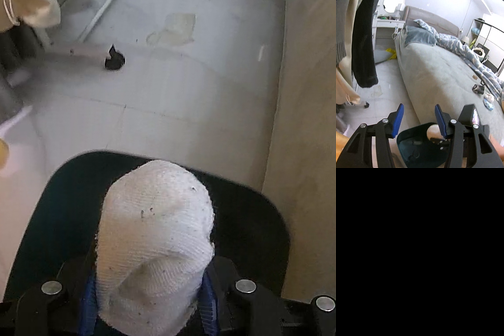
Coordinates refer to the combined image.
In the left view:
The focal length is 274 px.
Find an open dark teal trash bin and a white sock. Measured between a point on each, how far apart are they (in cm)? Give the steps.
Open dark teal trash bin: at (40, 220), depth ≈ 22.6 cm
White sock: at (154, 247), depth ≈ 8.1 cm
Offset across the image ≈ 10.0 cm
Depth offset = 22.6 − 8.1 = 14.5 cm
Straight-line distance = √(offset across the image² + depth offset²) = √(10.0² + 14.5²) = 17.6 cm
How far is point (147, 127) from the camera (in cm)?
57.5
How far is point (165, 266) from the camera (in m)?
0.08
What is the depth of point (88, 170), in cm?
24.1
